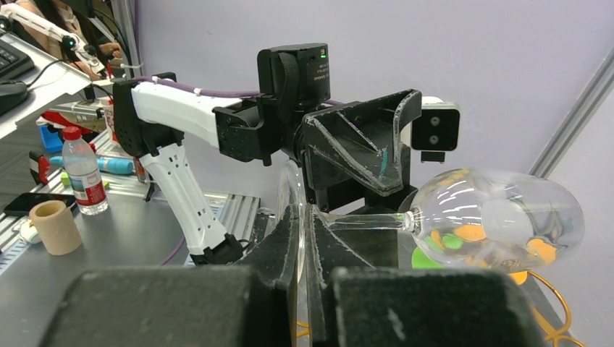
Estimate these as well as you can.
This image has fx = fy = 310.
Query: How far from the camera would you say pixel (45, 191) is?
Result: 82.5 cm
Query: Estimate how far from the lens pixel (329, 152) is.
Result: 20.1 cm
Query: Where along the depth axis is pixel (298, 137), counting from the camera?
Result: 30.1 cm
Query: What's the distance to pixel (350, 76) from the camera position?
Result: 70.5 cm
